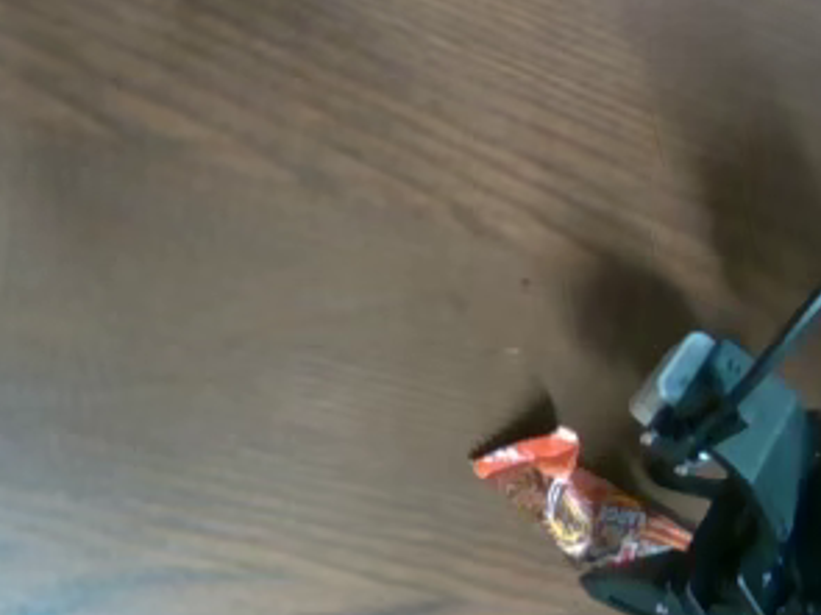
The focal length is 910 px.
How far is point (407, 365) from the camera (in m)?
0.443
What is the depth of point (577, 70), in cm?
47.2
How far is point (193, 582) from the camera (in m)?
0.412
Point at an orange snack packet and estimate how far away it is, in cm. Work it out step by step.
Pixel: (602, 524)
Edges: (551, 537), (600, 480)
Span in the image = sqrt((600 - 551)^2 + (537 - 480)^2) = 75 px
Actual span ≈ 3.8 cm
Distance from the camera = focal length * actual span / span in the image = 910 * 3.8 / 75 = 46.1 cm
